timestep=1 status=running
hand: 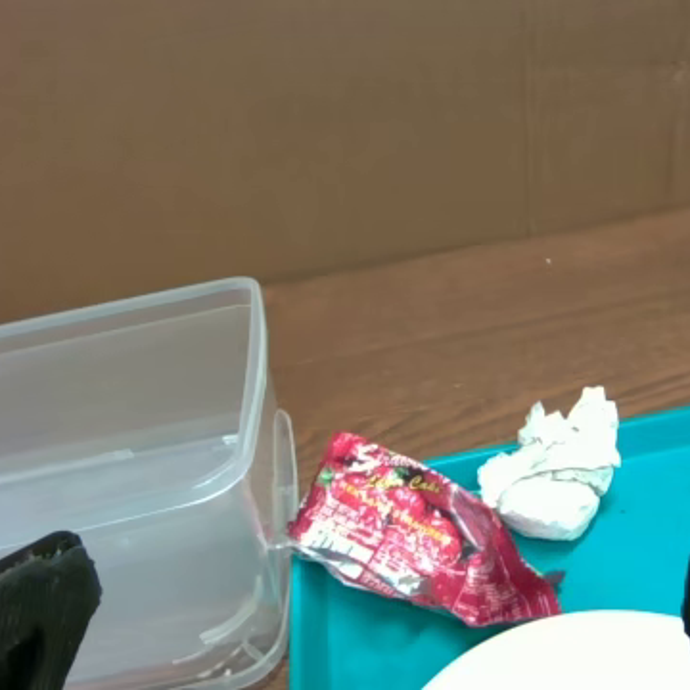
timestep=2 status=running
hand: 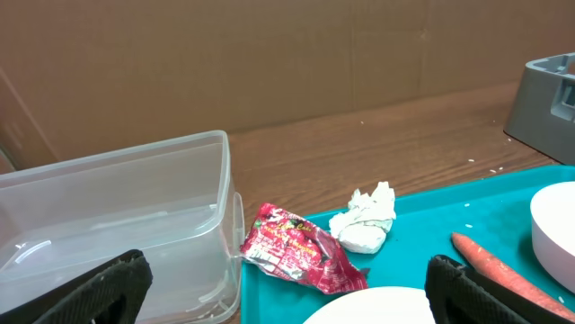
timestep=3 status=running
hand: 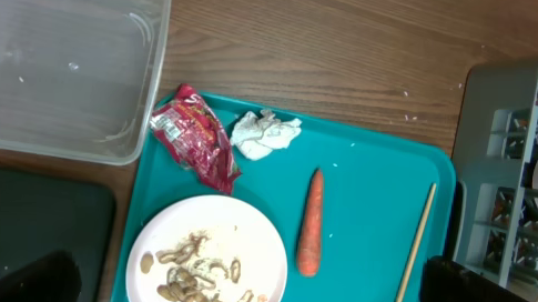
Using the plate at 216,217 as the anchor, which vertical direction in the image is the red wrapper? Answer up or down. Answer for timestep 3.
up

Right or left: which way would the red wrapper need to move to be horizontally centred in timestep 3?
right

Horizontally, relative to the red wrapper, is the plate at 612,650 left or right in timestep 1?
right

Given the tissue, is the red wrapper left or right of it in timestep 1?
left

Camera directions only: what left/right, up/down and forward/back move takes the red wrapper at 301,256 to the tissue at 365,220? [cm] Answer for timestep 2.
6.4 cm right / 3.2 cm up / 1.0 cm forward

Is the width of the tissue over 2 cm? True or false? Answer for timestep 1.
true

